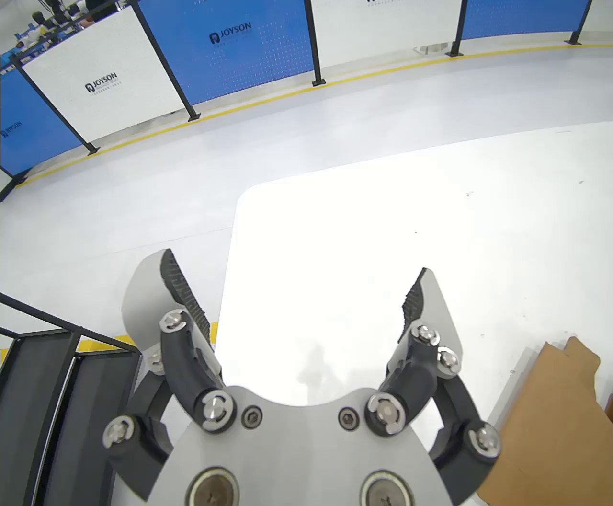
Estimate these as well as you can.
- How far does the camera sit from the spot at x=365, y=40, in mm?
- about 1914 millimetres
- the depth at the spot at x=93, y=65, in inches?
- about 70.6 inches
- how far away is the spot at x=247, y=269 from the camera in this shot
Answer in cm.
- about 34.2 centimetres
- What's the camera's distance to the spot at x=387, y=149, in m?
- about 1.421 metres
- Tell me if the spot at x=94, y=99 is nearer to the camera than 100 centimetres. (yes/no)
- no
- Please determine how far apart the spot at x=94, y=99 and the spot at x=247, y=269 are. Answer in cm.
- about 291.9 centimetres
